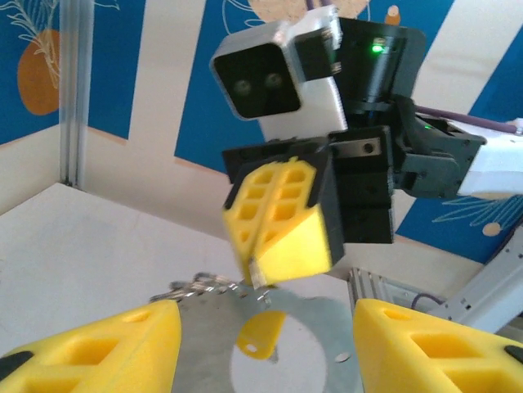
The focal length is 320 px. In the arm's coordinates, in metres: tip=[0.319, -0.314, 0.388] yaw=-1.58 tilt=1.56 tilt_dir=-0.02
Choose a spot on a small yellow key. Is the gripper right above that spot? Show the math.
Small yellow key: pixel (261, 334)
Spot straight below the gripper: below the image
Gap right in the image ≈ 0.011 m
Gap up in the image ≈ 0.030 m
Image right, in the arm's axes = (cos(yaw), sin(yaw)) = (cos(-1.58), sin(-1.58)) = (-0.009, -1.000)
Image up, in the arm's axes = (-sin(yaw), cos(yaw)) = (1.000, -0.009)
Move = gap right * image right + gap up * image up = 0.011 * (-0.009, -1.000) + 0.030 * (1.000, -0.009) = (0.030, -0.011) m
Goal = tip + move = (0.319, -0.314) + (0.030, -0.011) = (0.349, -0.325) m
Distance to move = sqrt(0.030^2 + (-0.011)^2) = 0.032 m
Lined up (within 0.02 m)? 0.032 >= 0.02, so no
